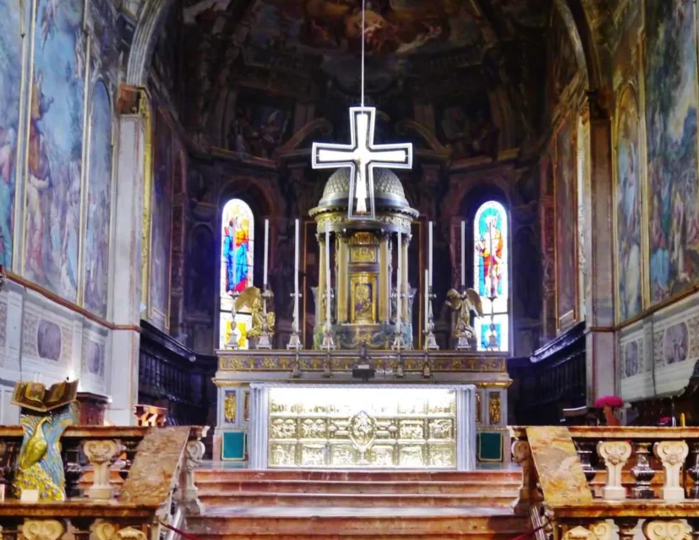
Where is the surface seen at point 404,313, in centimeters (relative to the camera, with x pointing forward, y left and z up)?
(1901, -95, -75)

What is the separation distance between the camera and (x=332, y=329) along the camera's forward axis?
18526 millimetres

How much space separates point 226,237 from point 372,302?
852 centimetres

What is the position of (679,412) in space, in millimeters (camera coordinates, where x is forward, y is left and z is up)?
(14221, -4288, -1853)

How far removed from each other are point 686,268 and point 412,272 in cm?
1225

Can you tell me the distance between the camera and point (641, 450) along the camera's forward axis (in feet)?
32.3

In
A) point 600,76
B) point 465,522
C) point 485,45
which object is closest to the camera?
point 465,522

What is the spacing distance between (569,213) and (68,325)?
10.8m

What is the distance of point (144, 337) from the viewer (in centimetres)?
2045

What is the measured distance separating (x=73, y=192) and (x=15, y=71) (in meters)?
3.18

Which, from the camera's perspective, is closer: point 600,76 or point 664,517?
point 664,517

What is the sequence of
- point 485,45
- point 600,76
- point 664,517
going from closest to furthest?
point 664,517 → point 600,76 → point 485,45

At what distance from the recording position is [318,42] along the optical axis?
2714 cm

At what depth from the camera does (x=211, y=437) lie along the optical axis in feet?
77.1

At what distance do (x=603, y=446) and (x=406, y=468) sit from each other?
598cm

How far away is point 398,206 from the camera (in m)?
19.9

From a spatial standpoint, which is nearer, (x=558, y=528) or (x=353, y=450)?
(x=558, y=528)

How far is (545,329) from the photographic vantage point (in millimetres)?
24312

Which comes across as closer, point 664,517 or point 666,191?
point 664,517

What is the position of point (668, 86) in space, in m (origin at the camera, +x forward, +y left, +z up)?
(16.15, -4.71, 2.71)

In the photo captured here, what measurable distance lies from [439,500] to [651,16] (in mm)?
8939

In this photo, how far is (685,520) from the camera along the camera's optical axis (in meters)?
8.83

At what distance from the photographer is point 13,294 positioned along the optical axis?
13.8 metres
